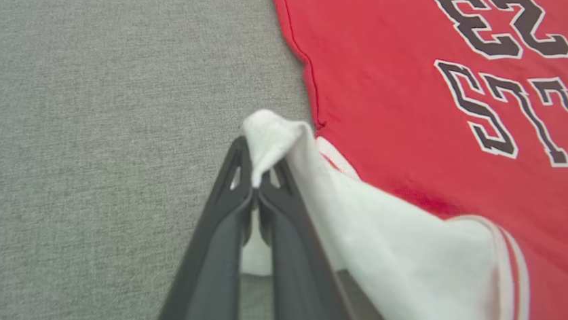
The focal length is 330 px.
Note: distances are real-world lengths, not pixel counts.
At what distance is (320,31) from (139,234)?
159 mm

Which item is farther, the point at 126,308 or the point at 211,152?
the point at 211,152

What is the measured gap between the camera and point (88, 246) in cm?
12.9

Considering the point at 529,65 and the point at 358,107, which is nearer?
the point at 358,107

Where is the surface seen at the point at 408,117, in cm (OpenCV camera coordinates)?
(6.6, -2.3, 18.5)

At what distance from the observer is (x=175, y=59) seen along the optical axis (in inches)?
7.14

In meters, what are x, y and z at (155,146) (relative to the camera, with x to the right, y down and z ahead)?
(-0.062, -0.006, 0.154)

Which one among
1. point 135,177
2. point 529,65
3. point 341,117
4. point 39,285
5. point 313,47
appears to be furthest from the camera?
point 529,65

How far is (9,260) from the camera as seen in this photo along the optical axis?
4.73 inches

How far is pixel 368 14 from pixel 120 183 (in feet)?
0.629

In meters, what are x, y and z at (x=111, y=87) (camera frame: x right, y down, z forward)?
(-0.092, -0.038, 0.165)

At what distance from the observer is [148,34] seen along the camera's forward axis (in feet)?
0.617

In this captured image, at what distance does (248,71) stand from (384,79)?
0.258 feet

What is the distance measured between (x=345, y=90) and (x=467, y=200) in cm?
7.9

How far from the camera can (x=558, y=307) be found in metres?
0.147

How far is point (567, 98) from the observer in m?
0.210

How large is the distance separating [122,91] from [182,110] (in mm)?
35

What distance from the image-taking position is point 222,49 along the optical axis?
0.628 feet

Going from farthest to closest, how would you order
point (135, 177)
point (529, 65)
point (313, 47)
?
point (529, 65) > point (313, 47) > point (135, 177)

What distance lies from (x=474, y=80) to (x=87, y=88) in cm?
22.2

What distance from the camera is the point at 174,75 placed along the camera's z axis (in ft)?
0.577

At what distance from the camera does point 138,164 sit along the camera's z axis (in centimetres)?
14.8

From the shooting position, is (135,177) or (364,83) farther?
(364,83)
